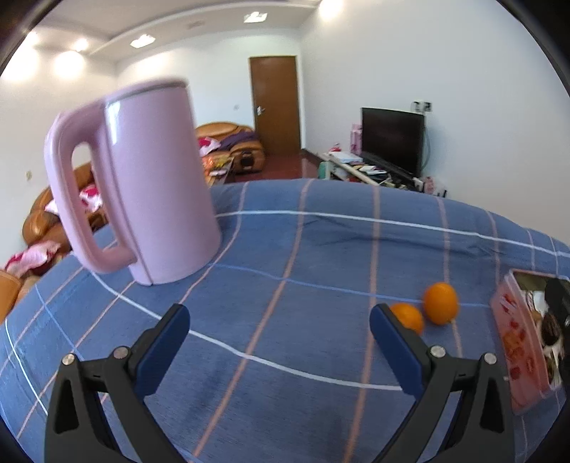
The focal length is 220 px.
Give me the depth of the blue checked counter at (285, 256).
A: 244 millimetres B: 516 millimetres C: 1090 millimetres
A
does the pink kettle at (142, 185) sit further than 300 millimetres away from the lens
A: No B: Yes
A
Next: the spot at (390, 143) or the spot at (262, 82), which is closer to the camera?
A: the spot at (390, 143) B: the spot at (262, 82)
A
